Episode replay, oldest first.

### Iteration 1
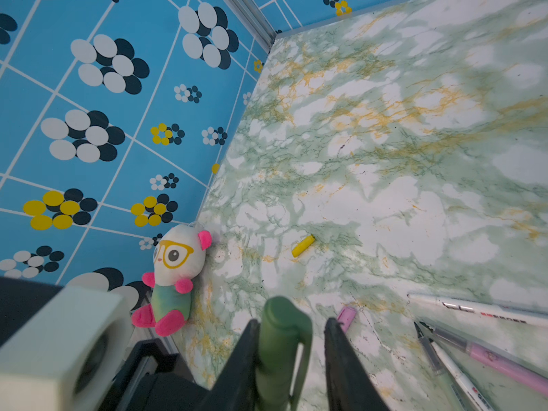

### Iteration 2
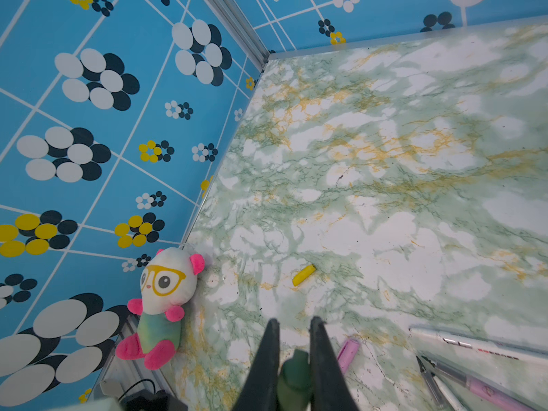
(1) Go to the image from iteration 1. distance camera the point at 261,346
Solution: It's 8.3 cm away.
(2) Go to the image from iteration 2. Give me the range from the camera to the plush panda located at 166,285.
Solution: Somewhere near 42.6 cm.
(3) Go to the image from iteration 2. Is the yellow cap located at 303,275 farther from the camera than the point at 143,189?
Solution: no
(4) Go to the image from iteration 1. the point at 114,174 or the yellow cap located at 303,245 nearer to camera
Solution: The yellow cap located at 303,245, it seems.
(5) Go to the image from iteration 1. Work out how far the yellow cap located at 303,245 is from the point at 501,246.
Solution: 21.9 cm or so.
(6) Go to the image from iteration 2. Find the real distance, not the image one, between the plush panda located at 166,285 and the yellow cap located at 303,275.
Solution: approx 25.4 cm
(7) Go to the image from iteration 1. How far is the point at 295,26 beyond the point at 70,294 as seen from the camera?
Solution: By about 47.7 cm.
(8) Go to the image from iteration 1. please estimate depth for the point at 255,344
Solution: About 8.5 cm from the camera.
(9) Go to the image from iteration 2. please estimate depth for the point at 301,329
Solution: It's roughly 33.2 cm from the lens.
